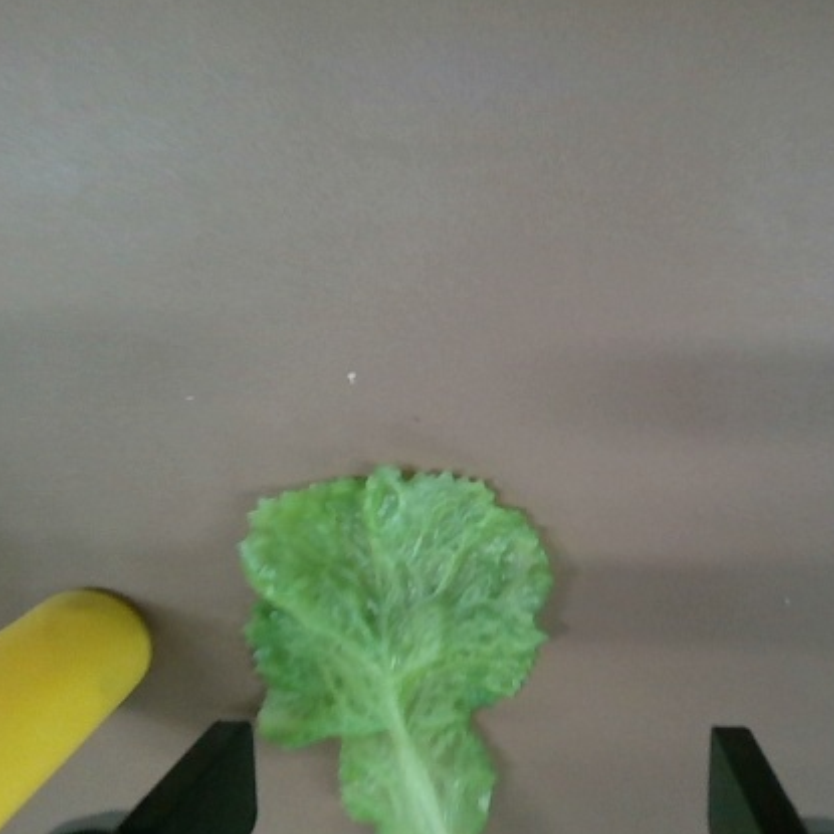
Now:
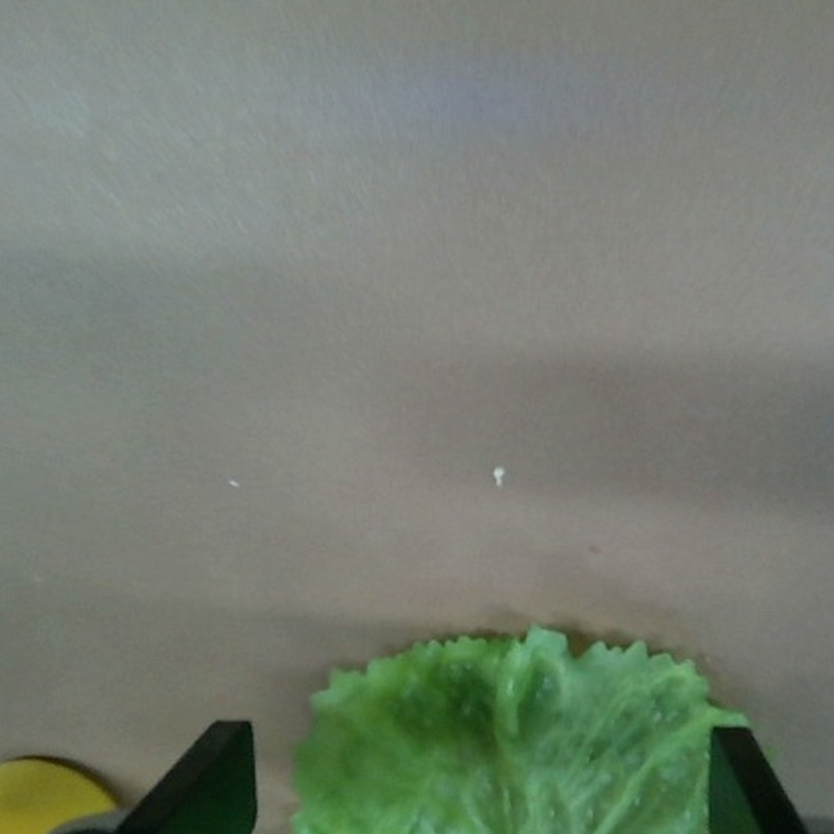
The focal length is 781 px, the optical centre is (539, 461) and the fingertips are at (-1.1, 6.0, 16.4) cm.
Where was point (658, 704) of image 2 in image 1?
[464, 508]
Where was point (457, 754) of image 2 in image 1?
[342, 548]
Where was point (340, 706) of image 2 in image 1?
[266, 521]
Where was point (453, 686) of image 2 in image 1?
[336, 508]
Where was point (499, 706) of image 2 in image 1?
[364, 517]
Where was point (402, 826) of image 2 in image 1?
[311, 591]
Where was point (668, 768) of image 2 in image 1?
[474, 548]
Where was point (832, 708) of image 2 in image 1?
[575, 504]
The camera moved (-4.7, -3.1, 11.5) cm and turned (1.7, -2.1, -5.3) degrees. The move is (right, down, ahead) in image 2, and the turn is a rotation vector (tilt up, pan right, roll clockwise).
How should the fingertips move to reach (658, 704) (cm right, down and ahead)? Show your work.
Match in image 1: (464, 508)
Lens distortion: small
With the camera's turn undone = (464, 508) rotated by (-1.7, 2.1, 5.3) degrees = (488, 525)
Shift in y = 525 − 704 = -179 px
Pixels from centre = 525 − 461 = 64 px
Depth = (focal length × move down − pixels from centre × move ahead) / shift = (781 × (-3.1) − 64 × 11.5) / (-179) = (-2421.1 − 736) / (-179) = -3157.1 / (-179) = 17.6 cm
Right of the camera = (x − centre x) × depth / focal length = (658 − 539) × 17.6 / 781 = 2.7 cm
Down from the camera = (y − centre y) × depth / focal length = (704 − 461) × 17.6 / 781 = 5.5 cm
From the fingertips = (right, down, depth) − fingertips = (2.7, 5.5, 17.6) − (-1.1, 6.0, 16.4) = (3.8, -0.5, 1.2) cm
Between the fingers? maybe
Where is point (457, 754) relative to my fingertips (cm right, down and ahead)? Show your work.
Match in image 1: (342, 548)
Lens distortion: small
With the camera's turn undone = (342, 548) rotated by (-1.7, 2.1, 5.3) degrees = (363, 553)
Shift in y = 553 − 754 = -201 px
Pixels from centre = 553 − 461 = 92 px
Depth = (focal length × move down − pixels from centre × move ahead) / shift = (781 × (-3.1) − 92 × 11.5) / (-201) = (-2421.1 − 1058) / (-201) = -3479.1 / (-201) = 17.3 cm
Right of the camera = (x − centre x) × depth / focal length = (457 − 539) × 17.3 / 781 = -1.8 cm
Down from the camera = (y − centre y) × depth / focal length = (754 − 461) × 17.3 / 781 = 6.5 cm
From the fingertips = (right, down, depth) − fingertips = (-1.8, 6.5, 17.3) − (-1.1, 6.0, 16.4) = (-0.7, 0.5, 0.9) cm
Between the fingers? maybe
